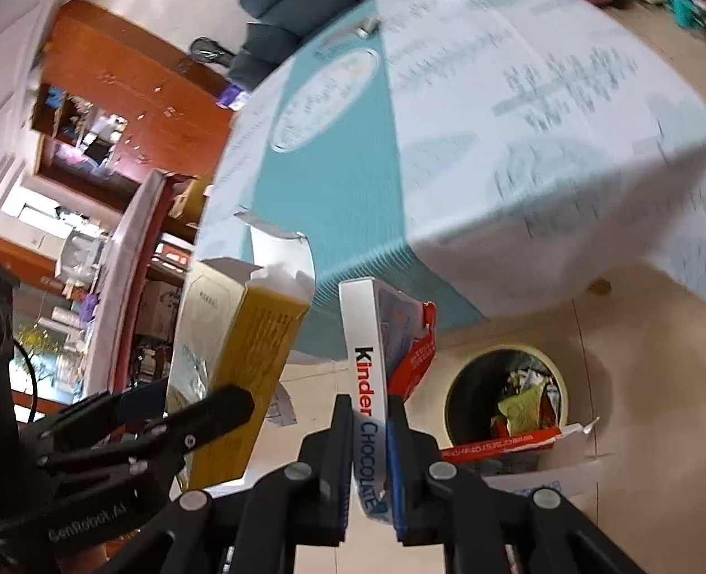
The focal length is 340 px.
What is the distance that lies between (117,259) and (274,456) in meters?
0.947

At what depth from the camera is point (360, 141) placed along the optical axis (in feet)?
1.015

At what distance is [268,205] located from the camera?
0.390 metres

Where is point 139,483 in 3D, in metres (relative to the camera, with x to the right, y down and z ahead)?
(-0.070, 0.061, 0.081)

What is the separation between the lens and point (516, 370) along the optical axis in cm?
67.1

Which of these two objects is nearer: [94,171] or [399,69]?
[399,69]

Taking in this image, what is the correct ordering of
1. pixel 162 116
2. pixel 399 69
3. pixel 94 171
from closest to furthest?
pixel 399 69, pixel 162 116, pixel 94 171

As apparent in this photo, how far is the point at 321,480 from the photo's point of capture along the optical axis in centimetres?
7.6

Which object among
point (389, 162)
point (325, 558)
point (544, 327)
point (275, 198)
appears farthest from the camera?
point (325, 558)

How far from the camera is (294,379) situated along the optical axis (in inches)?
48.77

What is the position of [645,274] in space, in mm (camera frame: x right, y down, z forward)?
(673, -47, 576)

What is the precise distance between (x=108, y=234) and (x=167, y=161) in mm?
1822

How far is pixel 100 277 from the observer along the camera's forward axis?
1300 millimetres

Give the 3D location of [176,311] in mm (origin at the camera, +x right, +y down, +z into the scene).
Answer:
(-1019, 123, 1785)

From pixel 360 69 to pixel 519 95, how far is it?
10.03 inches

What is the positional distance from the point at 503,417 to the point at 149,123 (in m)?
3.080

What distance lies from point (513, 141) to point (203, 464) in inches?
10.31

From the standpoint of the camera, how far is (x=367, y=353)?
0.354 ft

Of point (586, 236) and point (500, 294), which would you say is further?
point (500, 294)

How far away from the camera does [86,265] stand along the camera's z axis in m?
1.440

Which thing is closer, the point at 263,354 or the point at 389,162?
the point at 263,354

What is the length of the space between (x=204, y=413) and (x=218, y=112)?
2.779 metres

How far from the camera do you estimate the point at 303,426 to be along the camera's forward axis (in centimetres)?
112.5
